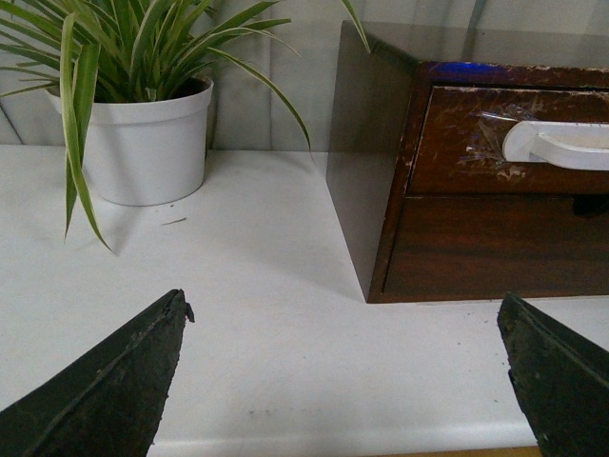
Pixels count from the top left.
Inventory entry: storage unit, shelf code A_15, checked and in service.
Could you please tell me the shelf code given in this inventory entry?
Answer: The shelf code is A_15.
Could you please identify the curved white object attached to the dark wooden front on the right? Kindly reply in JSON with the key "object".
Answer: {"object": "handle"}
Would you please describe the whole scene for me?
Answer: A plant with long, narrow leaves sits in a round container on a white surface, towards the left. On the right is a dark brown wooden cabinet with a pale handle fixed to its front. Two dark, textured gripper fingers reach in from the lower corners.
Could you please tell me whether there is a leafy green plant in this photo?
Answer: Yes, there is a leafy green plant in the photo.
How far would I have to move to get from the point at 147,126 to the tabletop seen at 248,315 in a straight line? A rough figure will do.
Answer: About 226 millimetres.
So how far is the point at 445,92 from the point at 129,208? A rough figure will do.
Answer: Close to 375 millimetres.
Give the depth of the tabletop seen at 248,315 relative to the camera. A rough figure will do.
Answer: 325 millimetres from the camera.
